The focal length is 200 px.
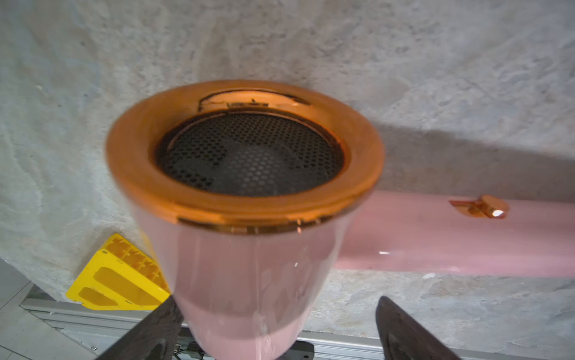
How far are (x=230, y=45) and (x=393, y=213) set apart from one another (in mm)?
94

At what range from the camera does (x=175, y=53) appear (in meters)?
0.084

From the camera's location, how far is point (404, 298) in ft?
0.602

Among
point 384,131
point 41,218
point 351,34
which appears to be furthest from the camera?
point 41,218

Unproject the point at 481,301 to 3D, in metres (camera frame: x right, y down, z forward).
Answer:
(0.177, 0.093, 0.176)

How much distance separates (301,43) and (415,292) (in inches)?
8.00

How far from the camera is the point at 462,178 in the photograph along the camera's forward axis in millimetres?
106

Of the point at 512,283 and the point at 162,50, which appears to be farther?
the point at 512,283

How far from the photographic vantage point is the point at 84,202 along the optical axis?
0.140 meters

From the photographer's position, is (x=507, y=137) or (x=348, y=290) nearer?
(x=507, y=137)

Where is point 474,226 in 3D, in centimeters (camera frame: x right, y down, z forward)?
(8.3, 1.6, 8.6)

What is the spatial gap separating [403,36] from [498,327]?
0.937ft

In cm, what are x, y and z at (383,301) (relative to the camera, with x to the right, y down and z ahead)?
(4.5, 4.6, 8.7)

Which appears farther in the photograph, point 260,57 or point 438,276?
point 438,276

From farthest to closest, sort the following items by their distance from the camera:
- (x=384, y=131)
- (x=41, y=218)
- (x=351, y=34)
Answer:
(x=41, y=218)
(x=384, y=131)
(x=351, y=34)

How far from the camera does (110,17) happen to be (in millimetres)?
78

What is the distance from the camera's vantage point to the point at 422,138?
3.76 inches

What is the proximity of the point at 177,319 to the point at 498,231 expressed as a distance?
140 millimetres

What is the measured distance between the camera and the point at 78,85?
0.095 m

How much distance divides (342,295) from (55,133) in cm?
23.6

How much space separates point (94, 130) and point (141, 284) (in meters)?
0.125

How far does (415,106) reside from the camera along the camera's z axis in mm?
88

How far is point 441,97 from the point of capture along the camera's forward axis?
85 millimetres
